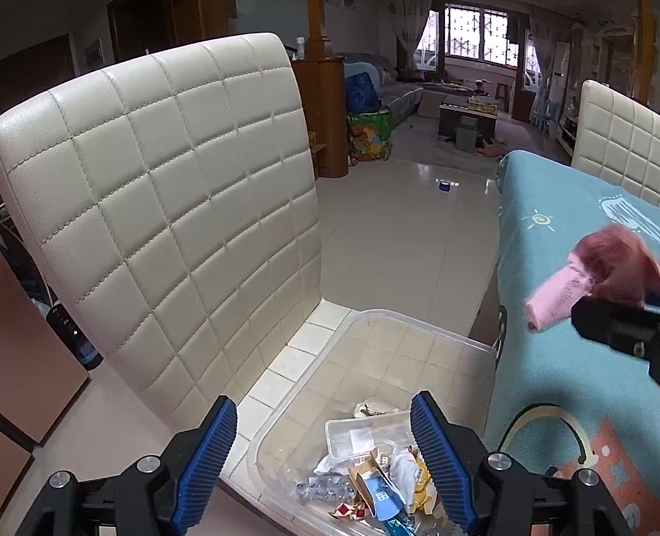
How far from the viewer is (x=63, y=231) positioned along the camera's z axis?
0.200 metres

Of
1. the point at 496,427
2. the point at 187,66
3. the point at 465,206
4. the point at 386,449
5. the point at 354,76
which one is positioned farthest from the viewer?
the point at 354,76

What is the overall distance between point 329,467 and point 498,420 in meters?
0.273

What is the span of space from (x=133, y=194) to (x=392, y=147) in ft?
9.454

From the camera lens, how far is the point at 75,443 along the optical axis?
79.3 centimetres

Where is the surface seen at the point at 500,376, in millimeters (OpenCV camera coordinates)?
(130, 78, 215)

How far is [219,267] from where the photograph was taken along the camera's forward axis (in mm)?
384

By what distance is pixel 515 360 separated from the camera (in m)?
0.201

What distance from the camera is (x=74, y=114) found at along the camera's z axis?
0.194 metres

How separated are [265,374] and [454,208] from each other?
1.725 metres

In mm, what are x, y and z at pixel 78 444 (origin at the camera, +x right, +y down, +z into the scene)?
(-911, 593, 792)

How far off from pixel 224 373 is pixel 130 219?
0.264 metres

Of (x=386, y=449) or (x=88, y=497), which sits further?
(x=386, y=449)

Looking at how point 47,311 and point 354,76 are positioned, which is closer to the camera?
point 47,311

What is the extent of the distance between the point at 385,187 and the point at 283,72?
1.832 metres

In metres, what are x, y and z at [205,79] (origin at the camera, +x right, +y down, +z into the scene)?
(-0.136, -0.217, 0.308)

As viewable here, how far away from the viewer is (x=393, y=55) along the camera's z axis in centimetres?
483.3

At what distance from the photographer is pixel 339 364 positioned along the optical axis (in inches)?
15.54

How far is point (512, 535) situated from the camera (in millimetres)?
42

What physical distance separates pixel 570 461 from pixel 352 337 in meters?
0.309

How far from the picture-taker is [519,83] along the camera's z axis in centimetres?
420.6

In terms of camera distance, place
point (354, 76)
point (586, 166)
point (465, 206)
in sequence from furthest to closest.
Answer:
point (354, 76), point (465, 206), point (586, 166)

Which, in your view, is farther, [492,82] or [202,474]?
[492,82]
